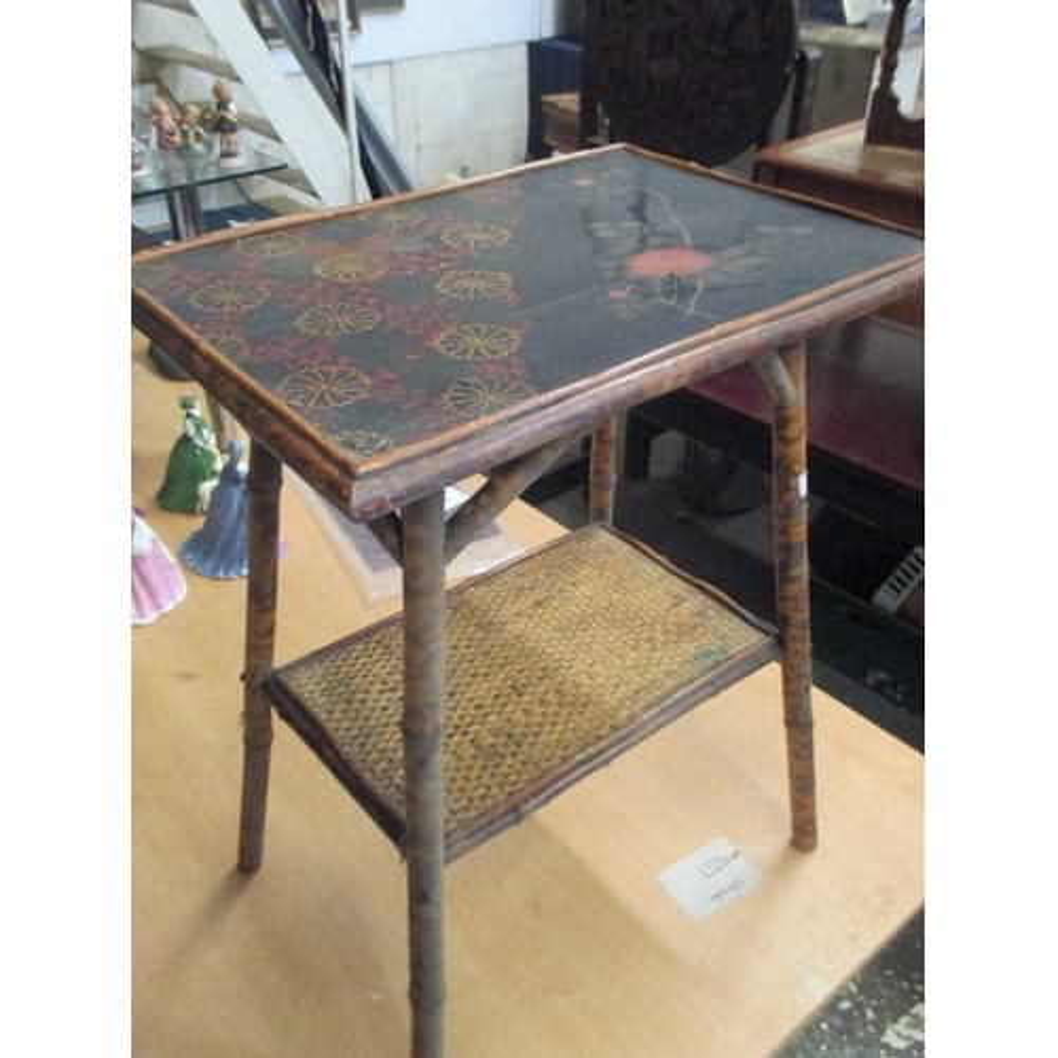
Report the depth value at the woven rattan shelf at (527, 680). (in m) It's roughly 1.50 meters from the lens.
Which is farther out, the lacquered table top or the porcelain figurine at (223, 525)? Looks like the porcelain figurine.
how long the figurine in green dress at (189, 462) in real life
(in m) I'd say 0.16 meters.
